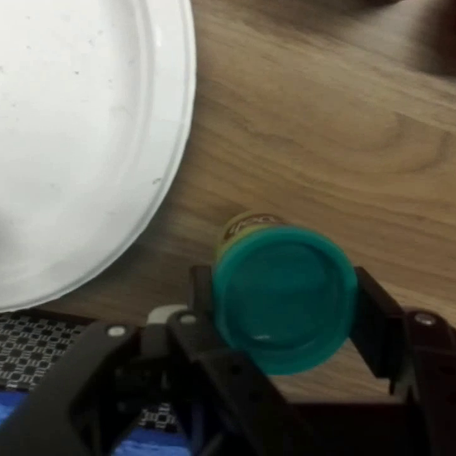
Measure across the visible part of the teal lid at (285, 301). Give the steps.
Physical span ≈ 4.8 cm
Edges: (285, 226), (285, 373)
Span in pixels = 373 - 226 = 147 px
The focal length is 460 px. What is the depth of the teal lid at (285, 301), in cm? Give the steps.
Distance from the camera = focal length · physical span / span in pixels = 460 · 4.8 / 147 = 15.0 cm
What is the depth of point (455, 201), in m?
0.222
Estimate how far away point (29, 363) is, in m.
0.192
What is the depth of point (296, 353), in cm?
15.3
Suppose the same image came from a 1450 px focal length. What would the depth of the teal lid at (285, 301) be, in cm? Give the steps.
Distance from the camera = focal length · physical span / span in pixels = 1450 · 4.8 / 147 = 47.3 cm
